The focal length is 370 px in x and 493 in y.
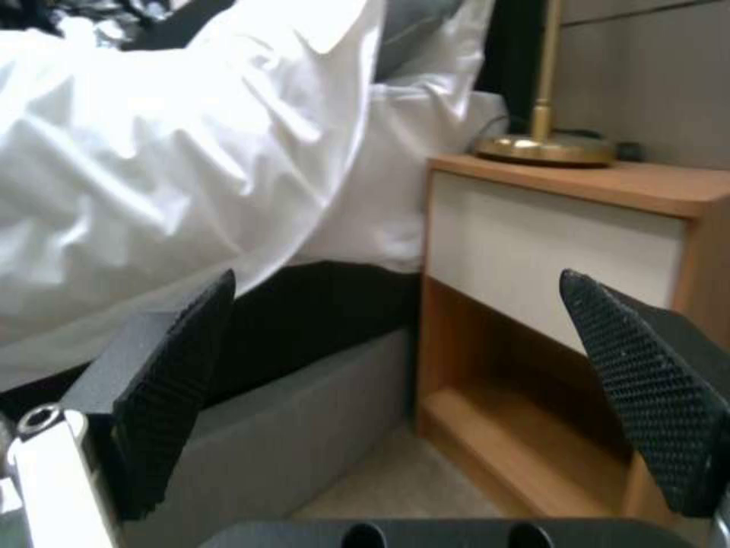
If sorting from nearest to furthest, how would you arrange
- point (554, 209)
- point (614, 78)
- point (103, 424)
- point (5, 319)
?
1. point (103, 424)
2. point (5, 319)
3. point (554, 209)
4. point (614, 78)

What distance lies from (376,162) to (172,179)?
317 mm

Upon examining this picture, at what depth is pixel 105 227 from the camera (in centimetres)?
37.2

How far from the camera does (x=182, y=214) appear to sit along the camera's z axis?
40.5cm

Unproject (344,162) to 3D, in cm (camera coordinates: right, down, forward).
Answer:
(-2.8, -10.8, 47.3)

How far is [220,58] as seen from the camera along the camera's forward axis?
44.4cm

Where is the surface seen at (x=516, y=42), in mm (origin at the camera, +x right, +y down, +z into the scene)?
(322, -372, 780)

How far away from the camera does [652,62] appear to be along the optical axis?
64.2cm

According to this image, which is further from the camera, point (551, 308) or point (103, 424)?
point (551, 308)

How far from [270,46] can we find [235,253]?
0.629 feet

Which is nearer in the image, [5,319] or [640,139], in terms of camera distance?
[5,319]

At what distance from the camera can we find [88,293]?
37.7 centimetres

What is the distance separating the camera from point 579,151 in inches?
22.24

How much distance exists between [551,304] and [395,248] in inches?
10.50

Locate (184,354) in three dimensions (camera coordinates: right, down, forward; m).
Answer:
(-0.045, 0.015, 0.090)

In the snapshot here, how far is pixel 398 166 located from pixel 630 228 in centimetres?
34.5

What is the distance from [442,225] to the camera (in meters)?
0.65

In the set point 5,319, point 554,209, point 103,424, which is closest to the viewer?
point 103,424

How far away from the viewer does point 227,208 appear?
428 millimetres

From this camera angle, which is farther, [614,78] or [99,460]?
[614,78]

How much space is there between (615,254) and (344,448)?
527 millimetres

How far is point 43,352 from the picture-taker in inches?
14.69

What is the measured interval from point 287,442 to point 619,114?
2.487 feet
